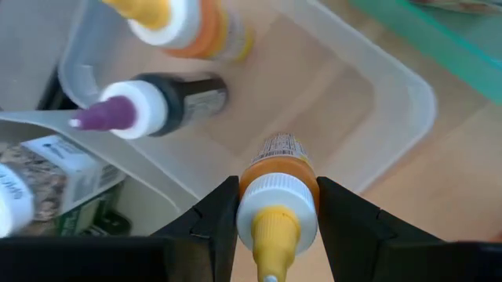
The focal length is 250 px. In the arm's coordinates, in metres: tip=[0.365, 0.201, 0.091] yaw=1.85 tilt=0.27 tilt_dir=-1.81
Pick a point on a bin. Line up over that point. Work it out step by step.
Bin: pixel (416, 94)
Spot straight below the gripper: (276, 187)
Offset right in the picture ≈ 0.062 m
Offset up in the picture ≈ 0.038 m
Picture right, in the arm's axes = (cos(yaw), sin(yaw)) = (cos(1.85), sin(1.85)) = (-0.276, 0.961)
Picture up, in the arm's axes = (-sin(yaw), cos(yaw)) = (-0.961, -0.276)
Move = offset right · picture right + offset up · picture up = 0.062 · (-0.276, 0.961) + 0.038 · (-0.961, -0.276) = (-0.054, 0.049) m
Goal = tip + move = (0.365, 0.201) + (-0.054, 0.049) = (0.311, 0.250) m
Distance to move = √((-0.054)² + 0.049²) = 0.073 m
Lined up already (within 0.02 m)? 0.073 ≥ 0.02, so no
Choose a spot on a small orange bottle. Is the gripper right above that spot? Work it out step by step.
Small orange bottle: pixel (278, 169)
Spot straight below the gripper: (276, 187)
Offset right in the picture ≈ 0.001 m
Offset up in the picture ≈ 0.011 m
Picture right, in the arm's axes = (cos(yaw), sin(yaw)) = (cos(1.85), sin(1.85)) = (-0.276, 0.961)
Picture up, in the arm's axes = (-sin(yaw), cos(yaw)) = (-0.961, -0.276)
Move = offset right · picture right + offset up · picture up = 0.001 · (-0.276, 0.961) + 0.011 · (-0.961, -0.276) = (-0.011, -0.002) m
Goal = tip + move = (0.365, 0.201) + (-0.011, -0.002) = (0.354, 0.199) m
Distance to move = √((-0.011)² + (-0.002)²) = 0.011 m
Lined up (within 0.02 m)? 0.011 < 0.02, so yes
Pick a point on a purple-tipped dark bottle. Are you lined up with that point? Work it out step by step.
Purple-tipped dark bottle: pixel (157, 106)
Spot straight below the gripper: (276, 187)
Offset right in the picture ≈ -0.059 m
Offset up in the picture ≈ 0.034 m
Picture right, in the arm's axes = (cos(yaw), sin(yaw)) = (cos(1.85), sin(1.85)) = (-0.276, 0.961)
Picture up, in the arm's axes = (-sin(yaw), cos(yaw)) = (-0.961, -0.276)
Move = offset right · picture right + offset up · picture up = -0.059 · (-0.276, 0.961) + 0.034 · (-0.961, -0.276) = (-0.016, -0.066) m
Goal = tip + move = (0.365, 0.201) + (-0.016, -0.066) = (0.349, 0.135) m
Distance to move = √((-0.016)² + (-0.066)²) = 0.068 m
Lined up (within 0.02 m)? 0.068 ≥ 0.02, so no
